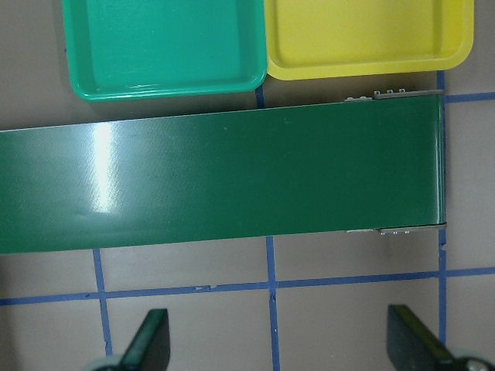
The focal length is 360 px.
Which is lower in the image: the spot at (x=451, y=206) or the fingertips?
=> The fingertips.
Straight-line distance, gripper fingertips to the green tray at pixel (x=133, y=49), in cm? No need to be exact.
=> Around 42 centimetres.
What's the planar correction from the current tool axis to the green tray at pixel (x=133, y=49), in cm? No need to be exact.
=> 16 centimetres to the left; 20 centimetres up.
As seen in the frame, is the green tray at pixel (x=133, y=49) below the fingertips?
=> No.
